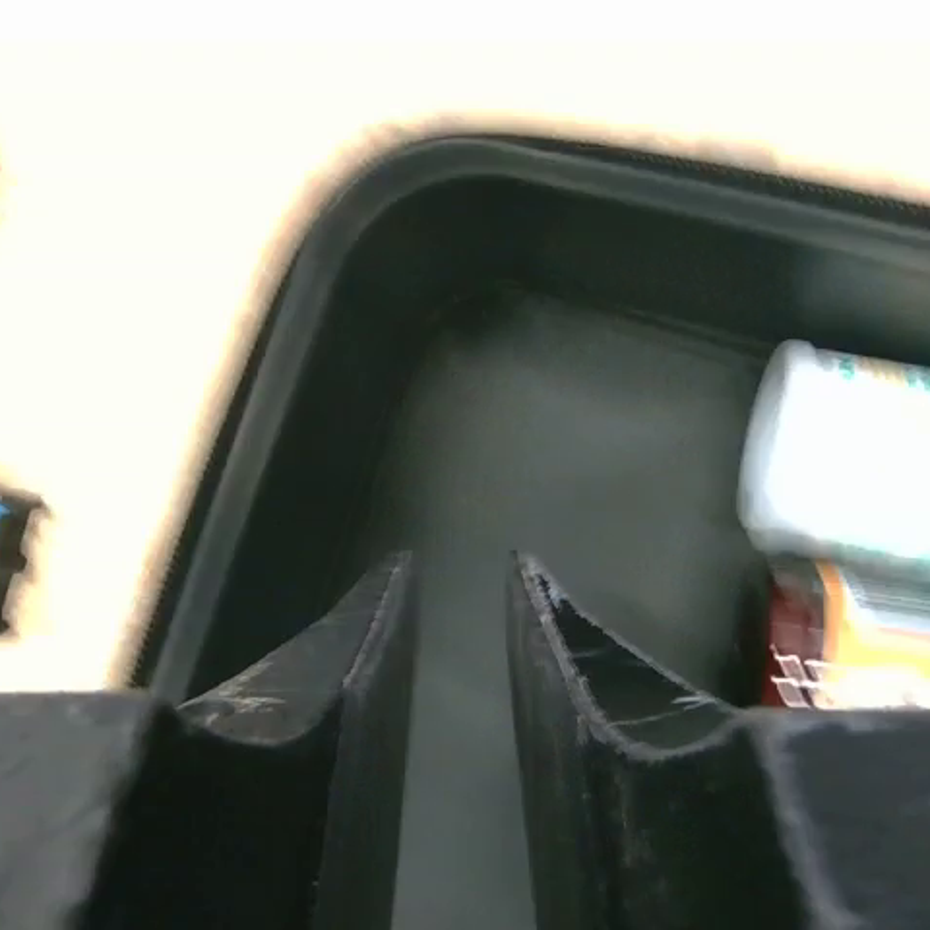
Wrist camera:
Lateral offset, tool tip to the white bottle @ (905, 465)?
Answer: 9.3 cm to the right
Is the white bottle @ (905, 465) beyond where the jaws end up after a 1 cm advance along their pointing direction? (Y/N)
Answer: Y
